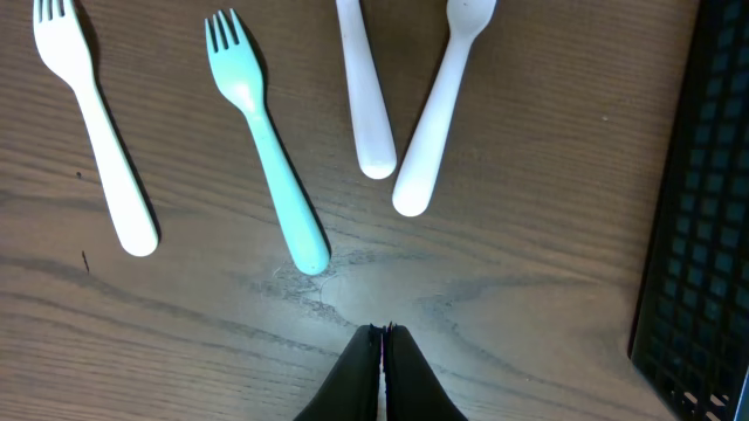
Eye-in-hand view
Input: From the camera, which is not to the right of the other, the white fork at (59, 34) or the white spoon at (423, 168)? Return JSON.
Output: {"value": "the white fork"}
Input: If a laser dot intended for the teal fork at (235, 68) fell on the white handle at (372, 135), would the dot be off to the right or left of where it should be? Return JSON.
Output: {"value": "right"}
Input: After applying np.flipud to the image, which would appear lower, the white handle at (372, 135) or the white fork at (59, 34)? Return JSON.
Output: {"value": "the white fork"}
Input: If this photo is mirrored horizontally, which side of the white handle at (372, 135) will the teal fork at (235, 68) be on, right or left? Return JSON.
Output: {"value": "right"}
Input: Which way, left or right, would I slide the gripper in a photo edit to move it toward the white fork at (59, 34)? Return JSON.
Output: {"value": "left"}
